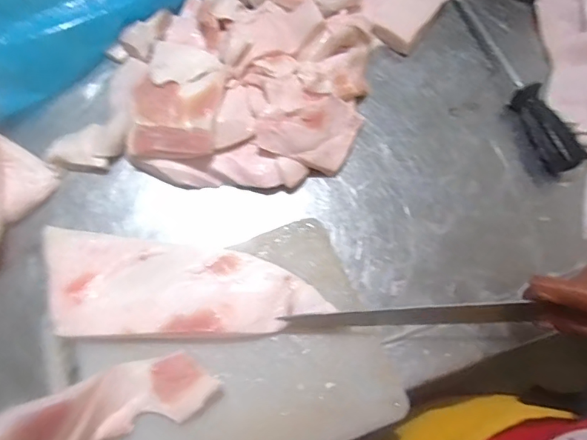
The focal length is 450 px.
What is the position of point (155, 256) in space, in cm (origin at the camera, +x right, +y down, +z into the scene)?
(-16.4, 4.3, 51.7)

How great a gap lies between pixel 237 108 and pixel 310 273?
0.749 feet

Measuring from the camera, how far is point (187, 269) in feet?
1.662

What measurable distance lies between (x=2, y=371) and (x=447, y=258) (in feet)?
1.735

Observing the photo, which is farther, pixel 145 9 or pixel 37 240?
pixel 145 9

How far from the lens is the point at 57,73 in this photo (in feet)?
1.917

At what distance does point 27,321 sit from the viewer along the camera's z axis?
49.6 cm

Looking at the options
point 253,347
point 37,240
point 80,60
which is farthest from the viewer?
point 80,60

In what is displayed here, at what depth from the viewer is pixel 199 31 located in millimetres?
615

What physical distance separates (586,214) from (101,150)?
0.602 meters

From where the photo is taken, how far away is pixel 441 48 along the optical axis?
26.65 inches

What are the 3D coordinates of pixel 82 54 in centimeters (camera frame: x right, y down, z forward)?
(-29.1, -22.8, 59.5)

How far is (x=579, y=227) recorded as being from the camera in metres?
0.580

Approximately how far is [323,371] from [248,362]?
0.078 m

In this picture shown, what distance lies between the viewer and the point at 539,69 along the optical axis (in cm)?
65.6

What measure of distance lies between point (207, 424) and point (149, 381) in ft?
0.242

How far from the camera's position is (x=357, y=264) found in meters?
0.549

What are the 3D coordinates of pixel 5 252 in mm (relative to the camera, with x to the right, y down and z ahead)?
(-350, 39, 515)

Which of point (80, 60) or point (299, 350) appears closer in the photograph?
point (299, 350)

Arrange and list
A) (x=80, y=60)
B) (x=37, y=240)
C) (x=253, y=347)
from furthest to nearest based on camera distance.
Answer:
(x=80, y=60)
(x=37, y=240)
(x=253, y=347)

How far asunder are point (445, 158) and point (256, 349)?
1.134 feet

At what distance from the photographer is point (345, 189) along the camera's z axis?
23.06 inches

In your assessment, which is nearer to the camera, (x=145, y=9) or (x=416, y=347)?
(x=416, y=347)
